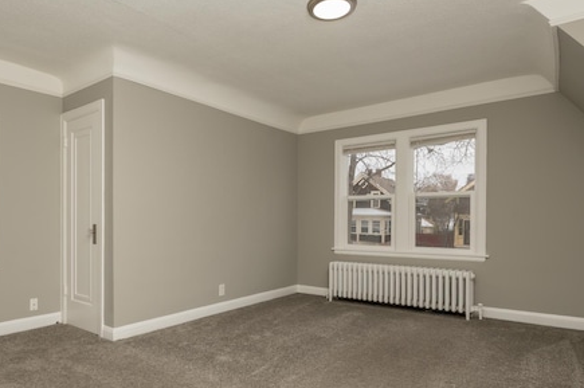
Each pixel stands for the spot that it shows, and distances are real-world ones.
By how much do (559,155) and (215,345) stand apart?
390cm

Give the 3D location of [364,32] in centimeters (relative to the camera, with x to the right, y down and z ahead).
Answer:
(57, -129, 342)

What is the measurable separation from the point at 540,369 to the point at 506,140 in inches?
99.2

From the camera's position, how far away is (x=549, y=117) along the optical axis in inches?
177

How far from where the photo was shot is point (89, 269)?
12.1 ft

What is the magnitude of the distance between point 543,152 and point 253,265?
11.2 ft

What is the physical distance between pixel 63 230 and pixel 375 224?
3.78 meters

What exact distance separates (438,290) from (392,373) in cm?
209

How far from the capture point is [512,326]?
428 cm

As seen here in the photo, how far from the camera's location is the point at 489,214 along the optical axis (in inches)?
187

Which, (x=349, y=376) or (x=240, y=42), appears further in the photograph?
(x=240, y=42)

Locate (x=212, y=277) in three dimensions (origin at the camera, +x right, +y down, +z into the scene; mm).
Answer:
(-920, 959, 4513)

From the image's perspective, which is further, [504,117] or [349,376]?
[504,117]

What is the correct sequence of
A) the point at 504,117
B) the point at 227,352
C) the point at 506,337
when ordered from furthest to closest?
the point at 504,117
the point at 506,337
the point at 227,352

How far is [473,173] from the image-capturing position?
193 inches

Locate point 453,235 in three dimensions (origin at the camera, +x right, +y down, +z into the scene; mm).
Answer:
(1881, 506, 4986)

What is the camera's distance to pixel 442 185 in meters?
5.07

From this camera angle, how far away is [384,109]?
5.38 metres

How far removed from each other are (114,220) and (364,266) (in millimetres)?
3118

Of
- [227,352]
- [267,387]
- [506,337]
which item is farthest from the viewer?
[506,337]

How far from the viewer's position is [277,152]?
5.65 meters

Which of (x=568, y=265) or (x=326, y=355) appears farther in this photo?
(x=568, y=265)

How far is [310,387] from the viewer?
8.55ft
